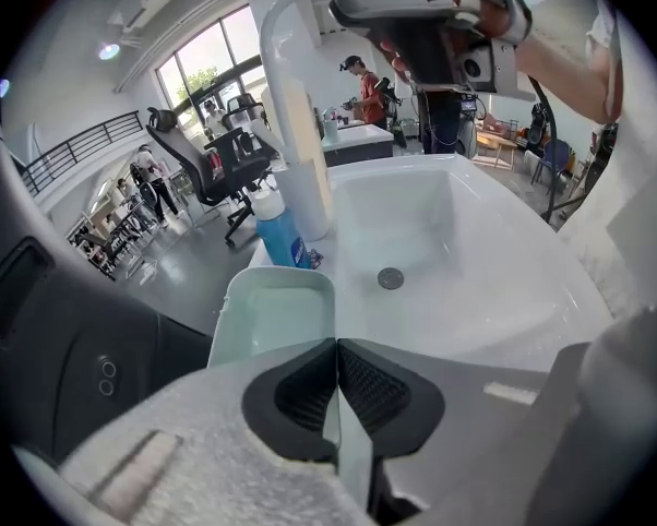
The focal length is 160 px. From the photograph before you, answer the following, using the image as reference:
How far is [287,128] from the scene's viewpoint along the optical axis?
0.165 meters

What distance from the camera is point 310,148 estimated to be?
8.55 inches

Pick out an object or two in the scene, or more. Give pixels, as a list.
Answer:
- pale green dish (273, 310)

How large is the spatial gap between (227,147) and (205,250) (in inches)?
39.35

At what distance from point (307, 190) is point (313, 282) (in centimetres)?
12.6

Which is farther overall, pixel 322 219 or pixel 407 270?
pixel 407 270

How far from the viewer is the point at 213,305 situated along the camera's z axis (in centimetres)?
94.5

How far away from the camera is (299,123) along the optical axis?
0.618 ft

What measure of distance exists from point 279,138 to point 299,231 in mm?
130

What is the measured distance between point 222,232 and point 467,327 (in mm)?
1868

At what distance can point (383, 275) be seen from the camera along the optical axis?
1.181 feet

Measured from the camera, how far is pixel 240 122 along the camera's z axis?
1.410 m

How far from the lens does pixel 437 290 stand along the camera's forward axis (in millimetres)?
303

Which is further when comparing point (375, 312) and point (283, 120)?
point (375, 312)

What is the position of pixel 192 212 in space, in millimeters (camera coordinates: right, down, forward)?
(-2201, -804, 2161)

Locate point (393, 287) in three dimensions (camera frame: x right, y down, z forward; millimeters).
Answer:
(139, 53, 336)

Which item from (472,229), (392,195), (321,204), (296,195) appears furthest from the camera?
(392,195)

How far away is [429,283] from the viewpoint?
0.319 metres
